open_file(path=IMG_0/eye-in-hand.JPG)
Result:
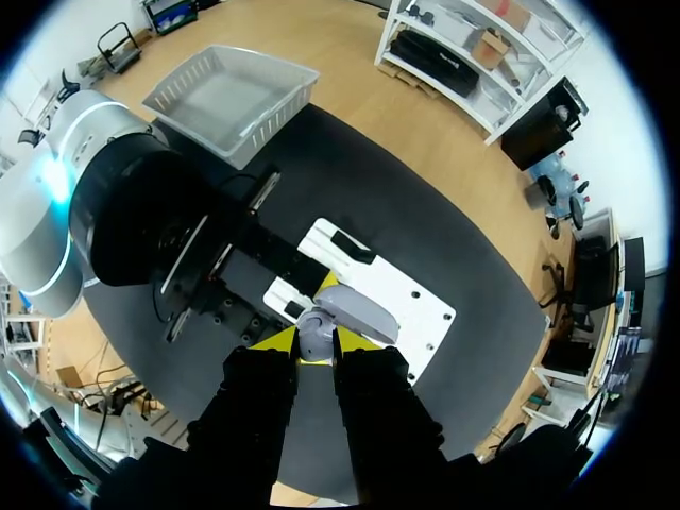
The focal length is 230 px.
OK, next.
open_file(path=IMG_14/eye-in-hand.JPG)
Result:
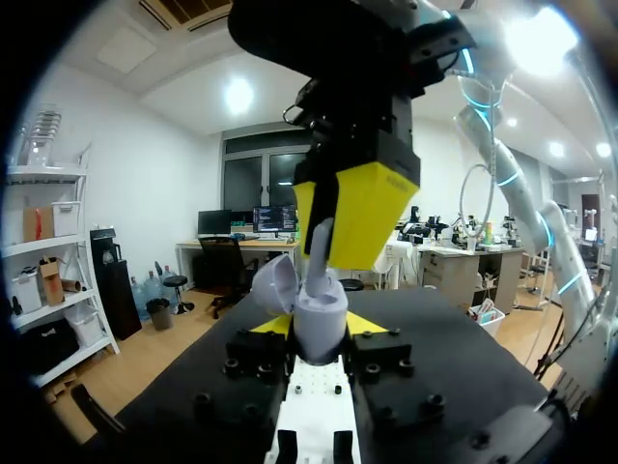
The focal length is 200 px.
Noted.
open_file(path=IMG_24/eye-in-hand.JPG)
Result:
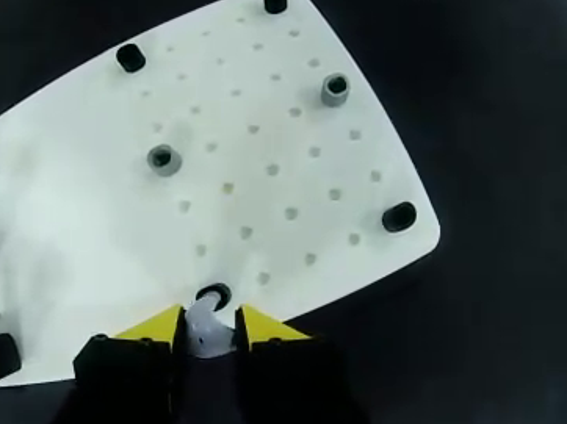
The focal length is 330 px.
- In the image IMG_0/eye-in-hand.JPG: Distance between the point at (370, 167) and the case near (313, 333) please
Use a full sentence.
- The real-world distance between the point at (370, 167) and the case near (313, 333) is approximately 33.9 cm.
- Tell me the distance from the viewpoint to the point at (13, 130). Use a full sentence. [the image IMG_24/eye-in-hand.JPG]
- The estimated depth of the point at (13, 130) from the camera is 13.8 cm.
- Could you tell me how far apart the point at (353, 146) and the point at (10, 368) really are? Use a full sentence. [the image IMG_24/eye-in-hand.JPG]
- The estimated distance from the point at (10, 368) to the point at (353, 146) is 19.3 cm.
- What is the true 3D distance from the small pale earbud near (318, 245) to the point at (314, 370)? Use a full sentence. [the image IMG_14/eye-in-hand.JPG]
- The Euclidean distance from the small pale earbud near (318, 245) to the point at (314, 370) measures 31.4 cm.
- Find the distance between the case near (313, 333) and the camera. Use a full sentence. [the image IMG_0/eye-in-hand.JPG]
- The case near (313, 333) sits 11.7 cm from the camera.
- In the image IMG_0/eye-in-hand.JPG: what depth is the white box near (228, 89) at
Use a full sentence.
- Seen from the camera, the white box near (228, 89) lies at a depth of 39.3 cm.
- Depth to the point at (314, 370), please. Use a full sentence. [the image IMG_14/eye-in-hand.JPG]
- The estimated depth of the point at (314, 370) from the camera is 29.5 cm.
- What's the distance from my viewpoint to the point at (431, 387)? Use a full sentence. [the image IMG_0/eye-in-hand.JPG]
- The point at (431, 387) is at a depth of 32.6 cm.
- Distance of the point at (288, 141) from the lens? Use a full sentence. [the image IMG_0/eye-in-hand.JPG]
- The point at (288, 141) has a depth from the camera of 37.8 cm.
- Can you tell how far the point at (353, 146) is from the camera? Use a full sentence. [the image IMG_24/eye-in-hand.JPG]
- The camera is separated from the point at (353, 146) by 14.0 cm.
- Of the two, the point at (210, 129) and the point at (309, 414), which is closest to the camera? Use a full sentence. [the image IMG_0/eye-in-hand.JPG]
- Of the two, the point at (210, 129) and the point at (309, 414), the one nearest the camera is the point at (309, 414).
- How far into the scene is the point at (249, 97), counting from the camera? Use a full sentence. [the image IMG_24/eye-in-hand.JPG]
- From where the picture was taken, the point at (249, 97) is about 14.3 cm away.
